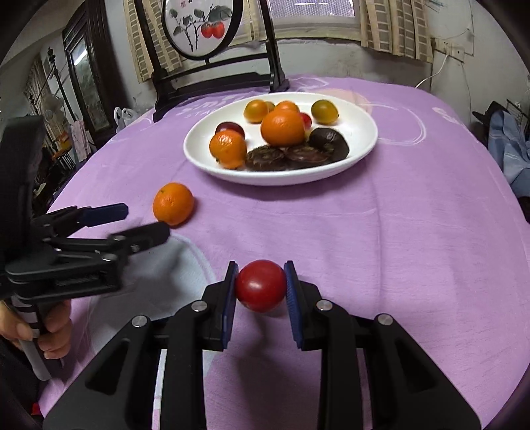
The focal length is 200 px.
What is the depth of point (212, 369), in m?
0.104
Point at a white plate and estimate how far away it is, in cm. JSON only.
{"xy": [357, 127], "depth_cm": 23.9}
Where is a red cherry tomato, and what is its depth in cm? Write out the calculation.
Location: (262, 282)
Opposite edges: (242, 304), (280, 267)
Size in the image = sqrt((280 - 242)^2 + (304 - 267)^2) = 53 px
True size: about 2.9 cm
Depth = focal length * true size / size in the image = 200 * 2.9 / 53 = 10.9 cm
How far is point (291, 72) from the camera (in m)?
0.854
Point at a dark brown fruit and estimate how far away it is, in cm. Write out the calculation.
Location: (264, 158)
Opposite edges: (246, 158), (285, 158)
Size in the image = 285 - 246 = 39 px
True size: about 3.9 cm
Depth = focal length * true size / size in the image = 200 * 3.9 / 39 = 20.0 cm
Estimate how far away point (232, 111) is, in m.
0.315
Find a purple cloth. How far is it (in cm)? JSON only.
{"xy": [418, 235], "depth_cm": 13.6}
